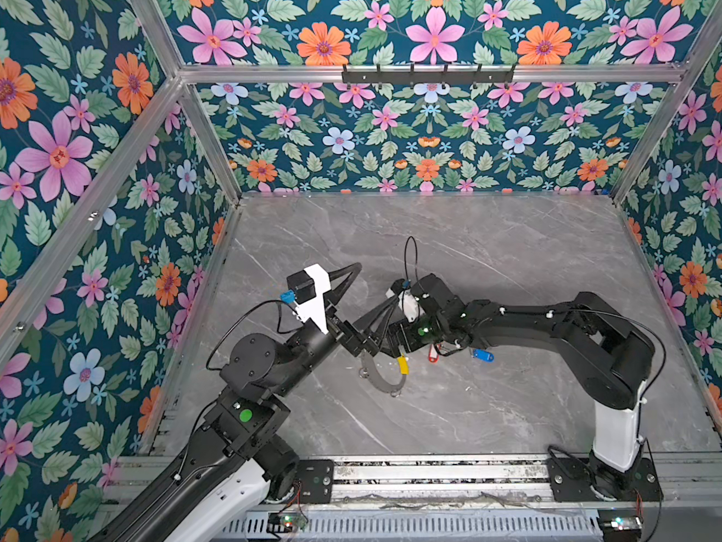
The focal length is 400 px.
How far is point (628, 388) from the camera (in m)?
0.49
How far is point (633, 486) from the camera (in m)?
0.69
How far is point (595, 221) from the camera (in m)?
1.17
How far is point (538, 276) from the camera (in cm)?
105.0
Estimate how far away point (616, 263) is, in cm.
107.9
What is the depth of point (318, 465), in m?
0.77
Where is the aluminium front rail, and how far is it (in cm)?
(474, 480), 76.6 cm
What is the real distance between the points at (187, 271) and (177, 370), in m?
0.24
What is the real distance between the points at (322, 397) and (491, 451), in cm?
36.2
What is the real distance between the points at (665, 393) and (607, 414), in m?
0.41
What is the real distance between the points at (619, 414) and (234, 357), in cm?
50.9
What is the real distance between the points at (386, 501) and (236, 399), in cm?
39.5
